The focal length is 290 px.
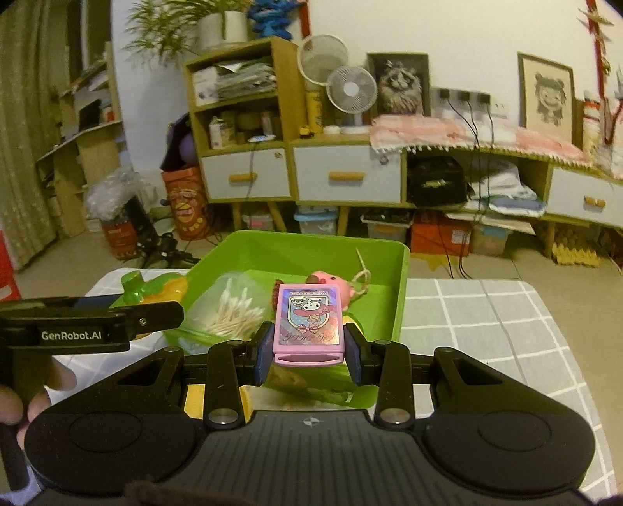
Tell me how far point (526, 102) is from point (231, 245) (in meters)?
1.228

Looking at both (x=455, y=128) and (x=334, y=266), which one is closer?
(x=334, y=266)

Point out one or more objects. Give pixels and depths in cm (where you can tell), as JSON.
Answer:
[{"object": "pink card box", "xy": [309, 325], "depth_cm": 14.2}, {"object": "pink pig toy", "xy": [330, 278]}, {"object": "white checked cloth", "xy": [486, 311], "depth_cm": 31.6}]

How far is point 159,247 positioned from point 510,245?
141.2cm

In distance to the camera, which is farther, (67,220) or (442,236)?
(67,220)

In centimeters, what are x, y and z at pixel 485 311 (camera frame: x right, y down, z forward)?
(22.1, 6.1, 31.6)

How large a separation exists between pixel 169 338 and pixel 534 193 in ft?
3.575

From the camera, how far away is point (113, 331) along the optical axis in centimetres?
12.2

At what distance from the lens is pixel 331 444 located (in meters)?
0.048

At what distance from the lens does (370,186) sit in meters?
0.942

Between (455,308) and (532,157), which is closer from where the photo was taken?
(455,308)

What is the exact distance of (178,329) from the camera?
0.827 ft

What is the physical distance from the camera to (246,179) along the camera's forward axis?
1041 millimetres

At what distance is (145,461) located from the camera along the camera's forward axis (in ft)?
0.121

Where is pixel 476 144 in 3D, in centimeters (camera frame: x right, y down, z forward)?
(52.3, -37.1, 75.2)

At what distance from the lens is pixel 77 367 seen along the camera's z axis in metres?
0.282

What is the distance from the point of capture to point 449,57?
0.822m

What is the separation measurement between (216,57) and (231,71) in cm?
11.1
